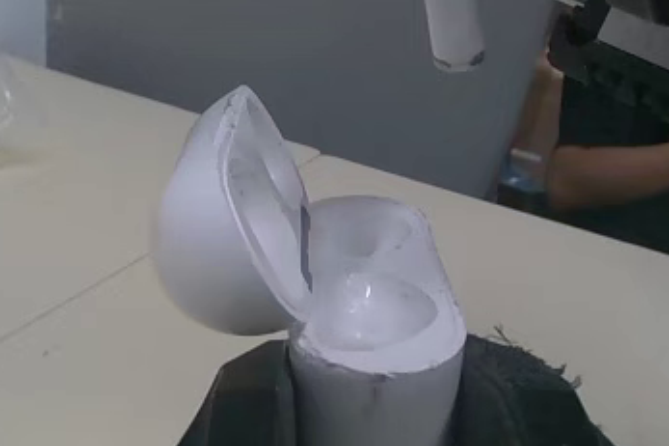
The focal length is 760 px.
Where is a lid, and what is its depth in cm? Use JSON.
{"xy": [232, 215], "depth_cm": 8.4}
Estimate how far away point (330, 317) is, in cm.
8.6
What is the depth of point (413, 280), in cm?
9.3
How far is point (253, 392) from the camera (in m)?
0.08
